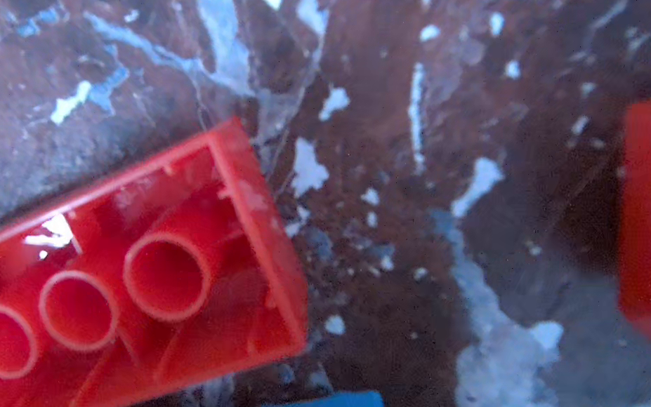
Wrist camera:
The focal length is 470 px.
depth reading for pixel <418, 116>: 0.083 metres
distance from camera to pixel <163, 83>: 0.080 metres
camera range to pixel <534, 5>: 0.079 metres
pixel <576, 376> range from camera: 0.097 metres
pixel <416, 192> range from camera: 0.087 metres
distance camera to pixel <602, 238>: 0.090 metres
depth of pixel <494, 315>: 0.094 metres
